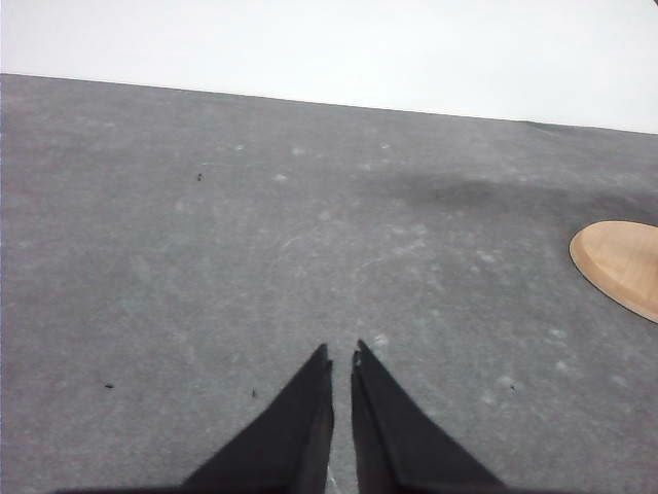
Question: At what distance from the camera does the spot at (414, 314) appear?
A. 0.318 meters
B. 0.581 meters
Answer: A.

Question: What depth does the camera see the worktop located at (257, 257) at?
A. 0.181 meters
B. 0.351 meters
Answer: B.

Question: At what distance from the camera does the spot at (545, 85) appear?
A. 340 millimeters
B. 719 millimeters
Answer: B.

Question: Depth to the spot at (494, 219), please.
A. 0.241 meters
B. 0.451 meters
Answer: B.

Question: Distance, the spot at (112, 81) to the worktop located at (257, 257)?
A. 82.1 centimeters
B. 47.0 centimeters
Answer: B.

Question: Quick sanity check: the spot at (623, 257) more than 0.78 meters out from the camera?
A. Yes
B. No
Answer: B.

